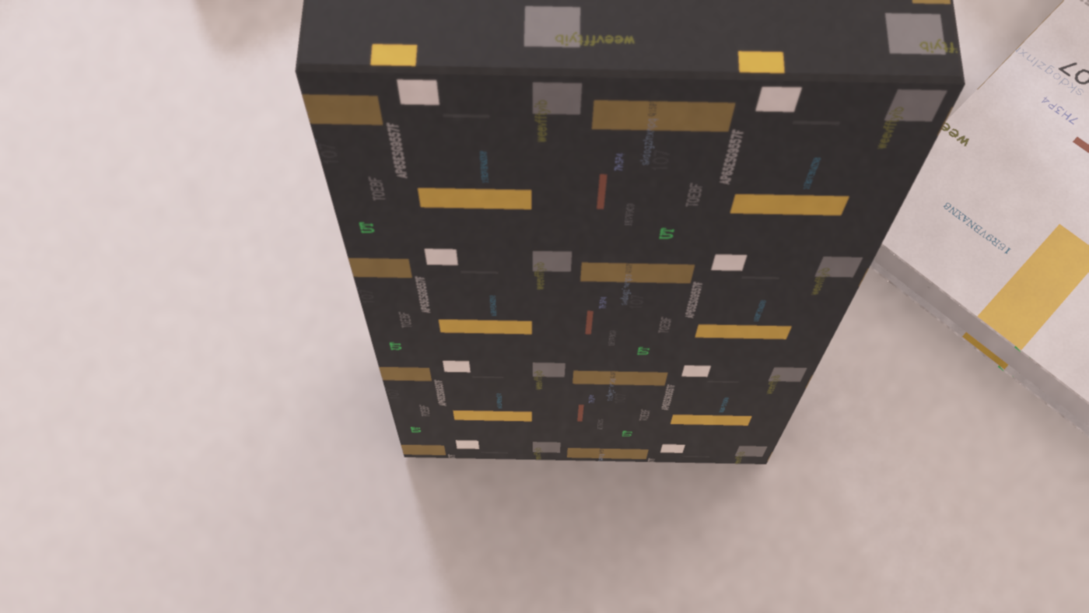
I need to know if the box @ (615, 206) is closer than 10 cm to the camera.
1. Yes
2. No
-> 2. No
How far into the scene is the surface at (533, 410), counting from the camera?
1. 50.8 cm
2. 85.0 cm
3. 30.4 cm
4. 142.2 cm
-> 3. 30.4 cm
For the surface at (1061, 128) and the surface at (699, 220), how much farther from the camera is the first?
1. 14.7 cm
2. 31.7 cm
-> 1. 14.7 cm
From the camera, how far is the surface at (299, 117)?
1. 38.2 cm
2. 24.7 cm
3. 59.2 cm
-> 1. 38.2 cm
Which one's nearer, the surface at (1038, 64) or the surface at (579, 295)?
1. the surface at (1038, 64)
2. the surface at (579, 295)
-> 2. the surface at (579, 295)
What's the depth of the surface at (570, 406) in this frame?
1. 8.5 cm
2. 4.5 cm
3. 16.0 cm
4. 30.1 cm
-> 4. 30.1 cm
